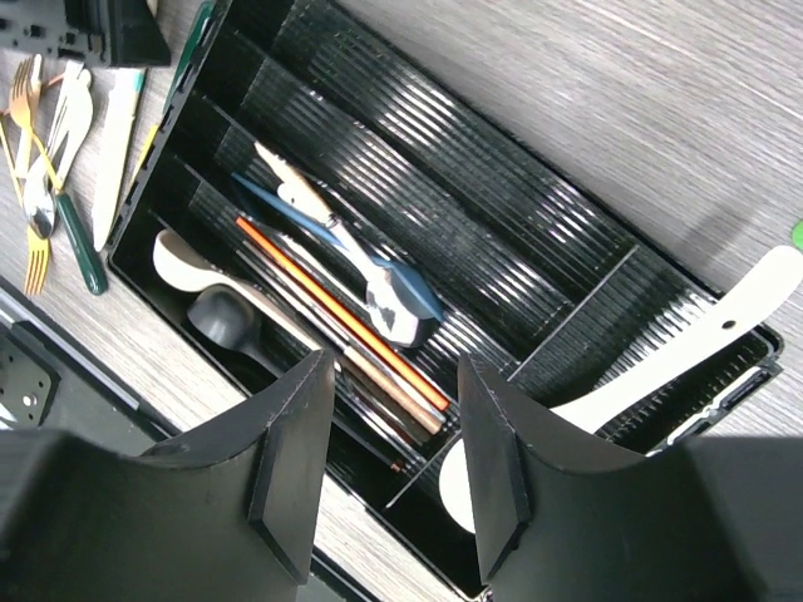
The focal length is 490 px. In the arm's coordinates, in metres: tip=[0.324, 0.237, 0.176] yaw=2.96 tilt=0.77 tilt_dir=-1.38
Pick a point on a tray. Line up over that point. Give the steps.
Tray: at (556, 291)
Spot straight below the gripper: (486, 291)
Offset right in the image ≈ 0.040 m
Offset up in the image ≈ 0.001 m
Image right, in the arm's axes = (cos(yaw), sin(yaw)) = (cos(2.96), sin(2.96)) = (-0.984, 0.181)
Image up, in the arm's axes = (-sin(yaw), cos(yaw)) = (-0.181, -0.984)
Move = offset right * image right + offset up * image up = 0.040 * (-0.984, 0.181) + 0.001 * (-0.181, -0.984) = (-0.040, 0.006) m
New position = tip + move = (0.324, 0.237) + (-0.040, 0.006) = (0.284, 0.243) m
Length of the move = sqrt((-0.040)^2 + 0.006^2) = 0.040 m
Lined up to begin with (within 0.02 m)? 0.040 >= 0.02, so no
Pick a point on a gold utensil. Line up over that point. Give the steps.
Gold utensil: at (38, 245)
Spot straight below the gripper: (486, 291)
Offset right in the image ≈ -0.381 m
Offset up in the image ≈ 0.019 m
Image right, in the arm's axes = (cos(yaw), sin(yaw)) = (cos(2.96), sin(2.96)) = (-0.984, 0.181)
Image up, in the arm's axes = (-sin(yaw), cos(yaw)) = (-0.181, -0.984)
Move = offset right * image right + offset up * image up = -0.381 * (-0.984, 0.181) + 0.019 * (-0.181, -0.984) = (0.371, -0.088) m
New position = tip + move = (0.324, 0.237) + (0.371, -0.088) = (0.695, 0.149) m
Length of the move = sqrt(0.371^2 + (-0.088)^2) = 0.381 m
Lined up to begin with (within 0.02 m)? 0.381 >= 0.02, so no
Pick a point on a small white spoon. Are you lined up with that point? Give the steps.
Small white spoon: at (768, 285)
Spot straight below the gripper: (486, 291)
Offset right in the image ≈ 0.126 m
Offset up in the image ≈ 0.016 m
Image right, in the arm's axes = (cos(yaw), sin(yaw)) = (cos(2.96), sin(2.96)) = (-0.984, 0.181)
Image up, in the arm's axes = (-sin(yaw), cos(yaw)) = (-0.181, -0.984)
Move = offset right * image right + offset up * image up = 0.126 * (-0.984, 0.181) + 0.016 * (-0.181, -0.984) = (-0.127, 0.007) m
New position = tip + move = (0.324, 0.237) + (-0.127, 0.007) = (0.197, 0.244) m
Length of the move = sqrt((-0.127)^2 + 0.007^2) = 0.127 m
Lined up (within 0.02 m)? 0.127 >= 0.02, so no
